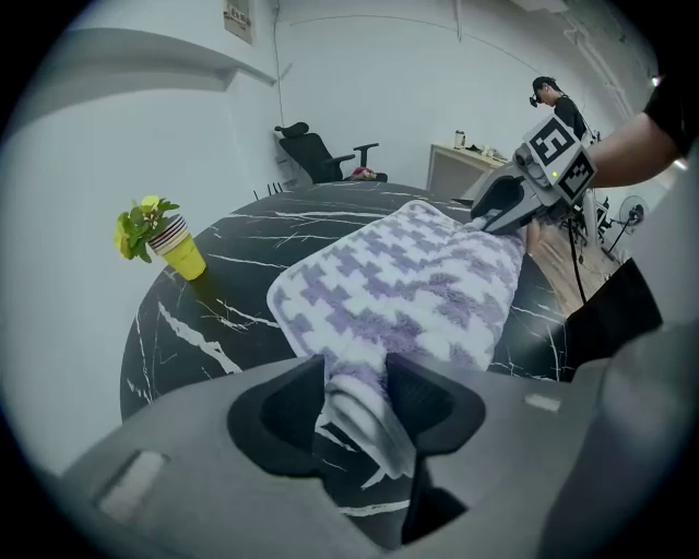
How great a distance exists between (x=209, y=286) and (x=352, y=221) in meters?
0.282

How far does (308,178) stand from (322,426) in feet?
6.245

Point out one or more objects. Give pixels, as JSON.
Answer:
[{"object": "towel", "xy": [415, 280]}]

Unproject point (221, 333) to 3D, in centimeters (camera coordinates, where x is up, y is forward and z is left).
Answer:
(-7.2, 16.2, 15.9)

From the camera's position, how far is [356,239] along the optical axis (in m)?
0.255

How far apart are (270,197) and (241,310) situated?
16.92 inches

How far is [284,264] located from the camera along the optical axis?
0.788 feet

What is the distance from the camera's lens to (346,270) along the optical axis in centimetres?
20.9

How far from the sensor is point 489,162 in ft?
2.757

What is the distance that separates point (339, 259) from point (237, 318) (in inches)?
6.03

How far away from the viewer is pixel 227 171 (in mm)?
765

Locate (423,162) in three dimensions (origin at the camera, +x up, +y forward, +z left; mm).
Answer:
(1270, 1573, -795)

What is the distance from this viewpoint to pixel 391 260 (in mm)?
218

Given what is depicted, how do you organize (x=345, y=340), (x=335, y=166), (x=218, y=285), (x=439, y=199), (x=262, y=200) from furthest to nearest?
(x=335, y=166), (x=262, y=200), (x=439, y=199), (x=218, y=285), (x=345, y=340)

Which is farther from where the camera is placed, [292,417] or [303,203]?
[303,203]

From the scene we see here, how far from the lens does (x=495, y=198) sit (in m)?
0.210

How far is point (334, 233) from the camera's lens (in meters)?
0.292

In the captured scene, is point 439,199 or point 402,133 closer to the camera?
point 439,199
